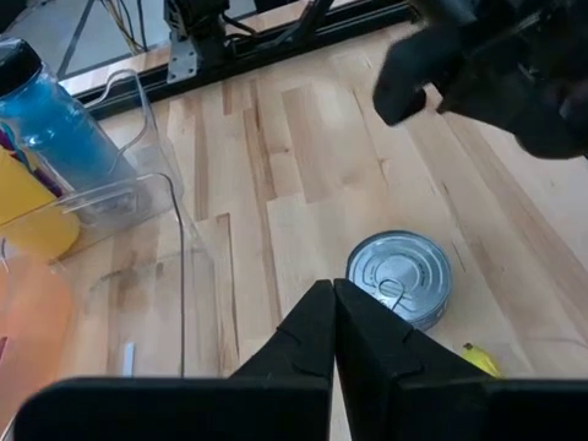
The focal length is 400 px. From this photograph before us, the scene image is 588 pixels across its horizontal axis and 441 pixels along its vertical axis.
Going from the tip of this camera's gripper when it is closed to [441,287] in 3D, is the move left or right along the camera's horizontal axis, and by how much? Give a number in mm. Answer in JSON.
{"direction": "right", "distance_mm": 103}

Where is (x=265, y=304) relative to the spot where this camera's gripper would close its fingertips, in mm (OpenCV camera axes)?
(-38, 58, 261)

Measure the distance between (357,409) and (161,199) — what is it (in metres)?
0.447

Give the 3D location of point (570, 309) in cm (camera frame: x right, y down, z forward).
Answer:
(21.3, 6.8, 30.0)

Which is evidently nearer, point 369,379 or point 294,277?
point 369,379

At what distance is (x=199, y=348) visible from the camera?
0.360m

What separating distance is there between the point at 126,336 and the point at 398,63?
342mm

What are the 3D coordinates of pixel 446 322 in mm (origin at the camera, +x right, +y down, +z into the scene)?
(123, 83, 318)

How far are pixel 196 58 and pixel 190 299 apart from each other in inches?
16.49

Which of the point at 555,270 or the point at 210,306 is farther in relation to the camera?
the point at 210,306

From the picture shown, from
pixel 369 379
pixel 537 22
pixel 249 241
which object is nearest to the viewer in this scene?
pixel 369 379

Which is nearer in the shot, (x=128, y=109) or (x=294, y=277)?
(x=294, y=277)

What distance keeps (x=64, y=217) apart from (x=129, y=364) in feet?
0.606

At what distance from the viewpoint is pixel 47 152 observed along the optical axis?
1.308ft

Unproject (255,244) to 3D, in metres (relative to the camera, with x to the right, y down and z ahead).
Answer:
(-0.040, 0.025, 0.415)

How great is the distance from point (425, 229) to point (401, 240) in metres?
0.049

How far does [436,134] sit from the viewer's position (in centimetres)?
44.5

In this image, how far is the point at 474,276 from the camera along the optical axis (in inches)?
13.22

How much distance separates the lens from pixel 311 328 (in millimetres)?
74

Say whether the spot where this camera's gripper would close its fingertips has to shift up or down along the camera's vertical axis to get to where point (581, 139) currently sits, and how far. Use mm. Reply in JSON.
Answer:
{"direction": "up", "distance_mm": 67}

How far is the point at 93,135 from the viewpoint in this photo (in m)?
0.421

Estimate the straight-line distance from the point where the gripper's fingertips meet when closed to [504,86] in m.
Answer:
0.189

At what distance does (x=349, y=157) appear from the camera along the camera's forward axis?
0.457 meters

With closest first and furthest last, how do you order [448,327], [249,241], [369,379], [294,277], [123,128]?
[369,379] < [448,327] < [294,277] < [249,241] < [123,128]

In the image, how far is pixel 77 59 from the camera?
3.015 meters

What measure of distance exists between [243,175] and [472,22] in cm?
30.6

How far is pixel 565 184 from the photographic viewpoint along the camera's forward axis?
36.6 cm
